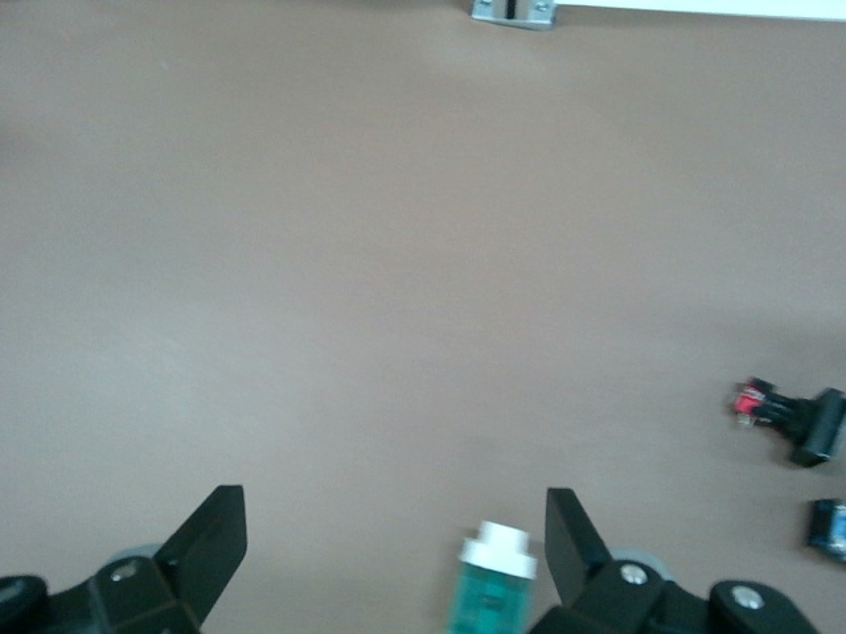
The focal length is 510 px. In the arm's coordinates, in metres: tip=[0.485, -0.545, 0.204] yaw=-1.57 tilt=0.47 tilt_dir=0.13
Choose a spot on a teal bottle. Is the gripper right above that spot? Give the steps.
Teal bottle: at (493, 588)
Going straight down, the gripper lands at: (435, 521)
Gap right in the image: about 0.036 m
Gap up in the image: about -0.039 m
Image right, in the arm's axes = (cos(yaw), sin(yaw)) = (cos(-1.57), sin(-1.57)) = (0.001, -1.000)
Image up, in the arm's axes = (-sin(yaw), cos(yaw)) = (1.000, 0.001)
Move = gap right * image right + gap up * image up = 0.036 * (0.001, -1.000) + (-0.039) * (1.000, 0.001) = (-0.039, -0.036) m
Target = tip + move = (0.485, -0.545) + (-0.039, -0.036) = (0.446, -0.581) m
Length of the move = sqrt((-0.039)^2 + (-0.036)^2) = 0.053 m
Lined up (within 0.02 m)? 0.053 >= 0.02, so no
